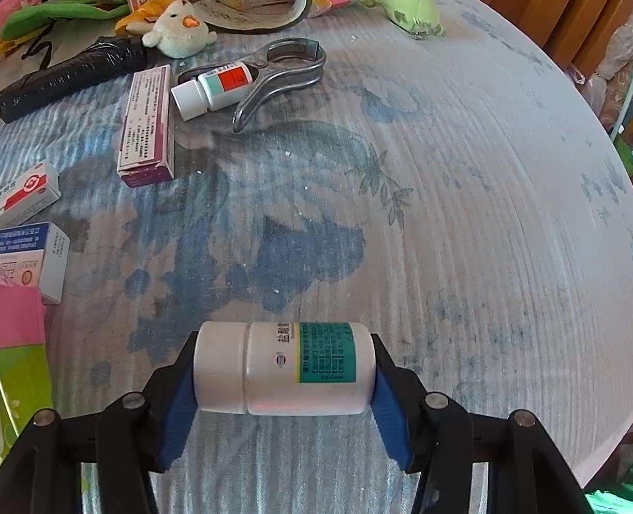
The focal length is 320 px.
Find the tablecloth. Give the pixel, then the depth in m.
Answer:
(464, 177), 0.199 m

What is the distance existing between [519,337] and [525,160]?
0.158m

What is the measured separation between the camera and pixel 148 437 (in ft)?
0.200

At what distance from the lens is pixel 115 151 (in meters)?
0.168

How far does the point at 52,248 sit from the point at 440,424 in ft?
0.596

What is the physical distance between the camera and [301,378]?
0.092m

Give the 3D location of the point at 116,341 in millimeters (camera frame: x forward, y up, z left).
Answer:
(127, -41, 95)

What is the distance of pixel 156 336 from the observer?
0.432ft

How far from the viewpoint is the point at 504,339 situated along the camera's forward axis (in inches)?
6.20

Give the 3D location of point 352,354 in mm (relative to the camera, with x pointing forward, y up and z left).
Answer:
(97, -31, -12)

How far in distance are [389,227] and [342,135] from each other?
7.0 centimetres

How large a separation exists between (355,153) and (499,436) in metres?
0.170

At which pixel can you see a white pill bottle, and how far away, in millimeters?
(285, 366), 92 millimeters

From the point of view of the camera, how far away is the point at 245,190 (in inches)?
6.64

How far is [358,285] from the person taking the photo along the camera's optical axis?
15.7cm

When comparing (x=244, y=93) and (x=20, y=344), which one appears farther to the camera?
(x=244, y=93)

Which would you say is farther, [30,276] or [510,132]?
[510,132]

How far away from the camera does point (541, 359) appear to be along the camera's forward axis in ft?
0.511

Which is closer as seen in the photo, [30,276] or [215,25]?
[30,276]
